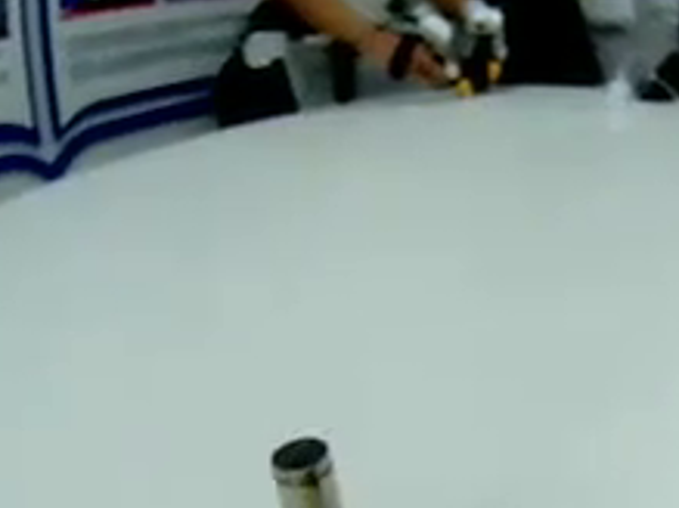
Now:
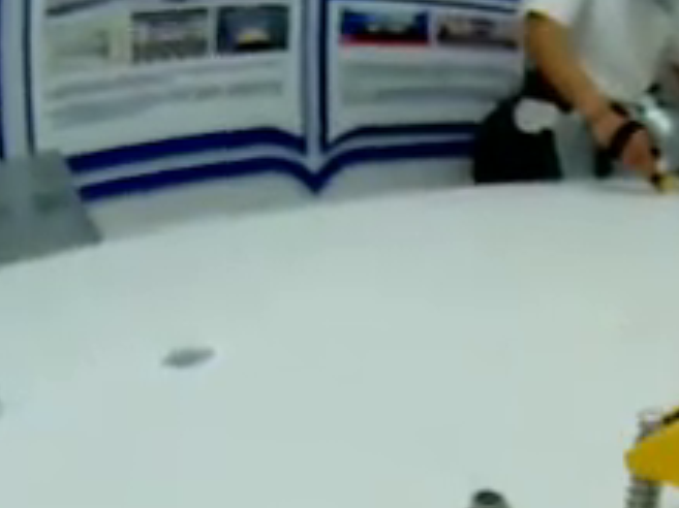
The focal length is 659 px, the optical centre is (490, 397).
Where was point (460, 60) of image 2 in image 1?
[190, 13]
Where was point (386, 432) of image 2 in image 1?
out of view
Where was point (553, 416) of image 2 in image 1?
[225, 421]
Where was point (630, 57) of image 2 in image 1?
out of view
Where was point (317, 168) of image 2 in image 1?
[53, 158]
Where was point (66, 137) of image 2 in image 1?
out of view
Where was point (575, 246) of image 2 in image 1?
[299, 174]
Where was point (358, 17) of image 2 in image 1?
out of view
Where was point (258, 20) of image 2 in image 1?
out of view
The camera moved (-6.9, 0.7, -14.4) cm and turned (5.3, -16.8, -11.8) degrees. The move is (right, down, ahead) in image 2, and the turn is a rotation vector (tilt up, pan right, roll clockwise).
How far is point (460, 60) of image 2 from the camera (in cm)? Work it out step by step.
Same point in image 1: (190, 13)
Lens distortion: too large to triangulate
Estimated depth ≈ 238.1 cm
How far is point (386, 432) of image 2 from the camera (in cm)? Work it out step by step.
Same point in image 1: out of view, so can't triangulate
Estimated depth ≈ 37.4 cm
